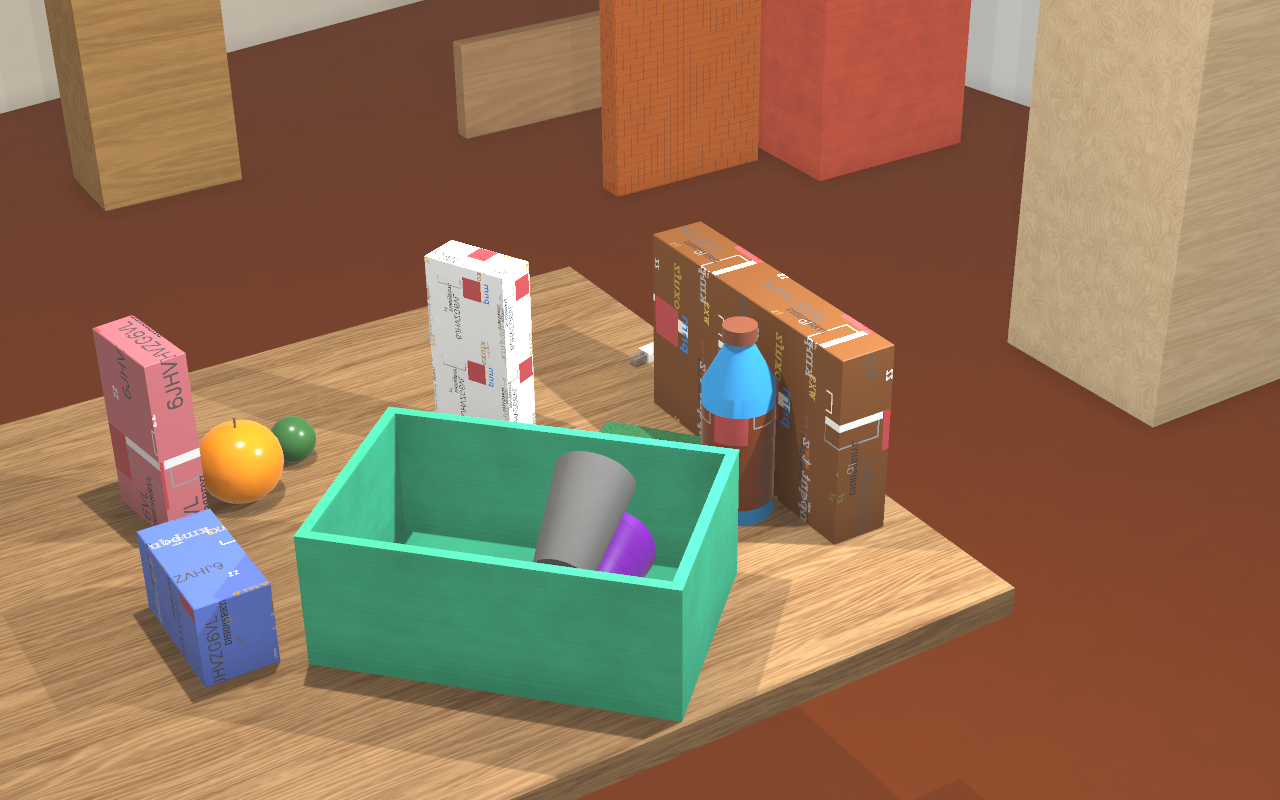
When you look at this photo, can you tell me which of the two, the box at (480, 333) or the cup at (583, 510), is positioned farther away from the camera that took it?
The box.

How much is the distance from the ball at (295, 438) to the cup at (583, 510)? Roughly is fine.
Approximately 0.4 metres.

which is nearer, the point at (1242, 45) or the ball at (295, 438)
The ball at (295, 438).

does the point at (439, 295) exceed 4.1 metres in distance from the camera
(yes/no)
No.

